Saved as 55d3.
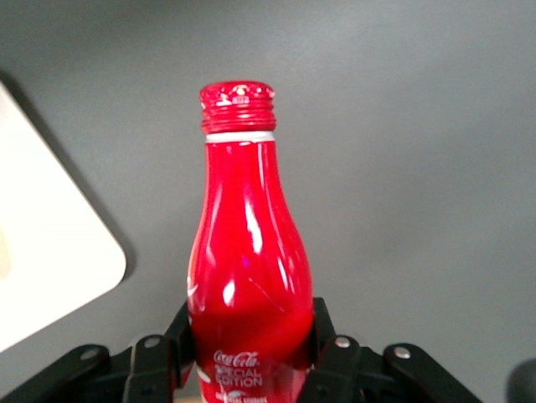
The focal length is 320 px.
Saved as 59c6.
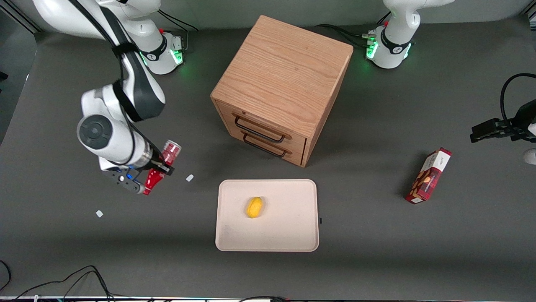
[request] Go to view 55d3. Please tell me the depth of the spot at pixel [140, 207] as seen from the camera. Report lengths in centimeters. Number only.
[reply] 36.0
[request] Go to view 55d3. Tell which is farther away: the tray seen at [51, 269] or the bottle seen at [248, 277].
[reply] tray
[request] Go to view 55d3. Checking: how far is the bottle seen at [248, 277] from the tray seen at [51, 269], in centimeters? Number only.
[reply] 35.1
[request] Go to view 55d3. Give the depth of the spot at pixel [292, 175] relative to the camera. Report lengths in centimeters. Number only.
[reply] 36.9
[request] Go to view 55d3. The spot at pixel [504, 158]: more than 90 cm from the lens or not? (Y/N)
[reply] N.
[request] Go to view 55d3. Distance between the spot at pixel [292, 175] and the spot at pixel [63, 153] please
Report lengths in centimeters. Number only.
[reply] 24.8
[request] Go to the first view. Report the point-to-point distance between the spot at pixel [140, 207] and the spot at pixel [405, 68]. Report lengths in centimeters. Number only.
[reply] 33.4
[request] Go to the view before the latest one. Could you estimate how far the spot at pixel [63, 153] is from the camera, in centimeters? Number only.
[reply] 34.0
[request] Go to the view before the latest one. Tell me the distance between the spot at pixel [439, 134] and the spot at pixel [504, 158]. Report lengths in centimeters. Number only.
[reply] 9.3
